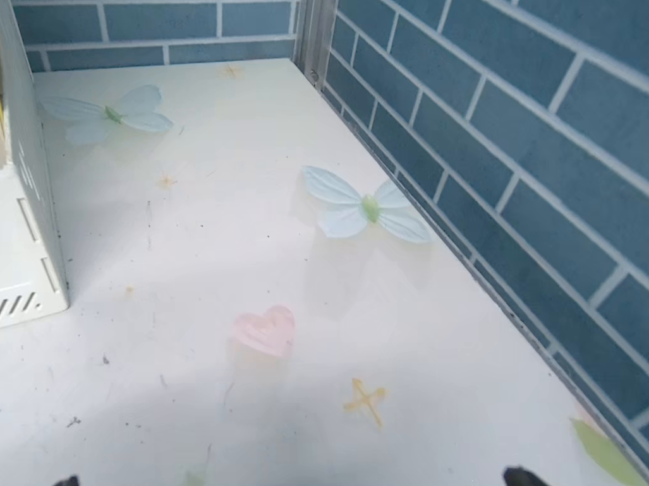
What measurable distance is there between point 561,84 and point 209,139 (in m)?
0.277

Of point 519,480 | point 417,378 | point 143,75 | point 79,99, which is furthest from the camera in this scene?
point 143,75

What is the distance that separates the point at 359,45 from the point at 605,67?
26.4cm

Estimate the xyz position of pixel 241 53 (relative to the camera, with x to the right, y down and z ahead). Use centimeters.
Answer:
(-10.6, -22.0, 52.2)

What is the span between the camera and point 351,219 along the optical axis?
0.349 meters

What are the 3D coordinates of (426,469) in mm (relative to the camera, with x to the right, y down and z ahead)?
(50, 107, 222)

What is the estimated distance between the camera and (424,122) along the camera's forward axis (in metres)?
0.431

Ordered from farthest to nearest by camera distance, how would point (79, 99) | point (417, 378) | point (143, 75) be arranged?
point (143, 75)
point (79, 99)
point (417, 378)

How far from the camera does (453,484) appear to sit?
221mm

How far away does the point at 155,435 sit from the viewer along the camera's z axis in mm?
202

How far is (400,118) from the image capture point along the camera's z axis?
0.455 meters

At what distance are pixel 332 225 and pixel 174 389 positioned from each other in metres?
0.170

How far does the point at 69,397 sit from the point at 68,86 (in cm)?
32.6

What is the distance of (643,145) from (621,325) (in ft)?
0.359

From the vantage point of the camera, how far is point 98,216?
291mm

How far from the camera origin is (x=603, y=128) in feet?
0.971

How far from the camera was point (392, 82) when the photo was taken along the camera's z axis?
0.457m

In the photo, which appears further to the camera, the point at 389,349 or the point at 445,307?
the point at 445,307

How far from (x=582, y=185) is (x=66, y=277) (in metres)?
0.346

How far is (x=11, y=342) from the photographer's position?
0.215 meters

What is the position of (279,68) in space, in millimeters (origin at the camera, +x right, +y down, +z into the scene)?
(-57, -198, 517)

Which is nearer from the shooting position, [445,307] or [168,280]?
[168,280]

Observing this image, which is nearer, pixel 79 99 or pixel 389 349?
pixel 389 349
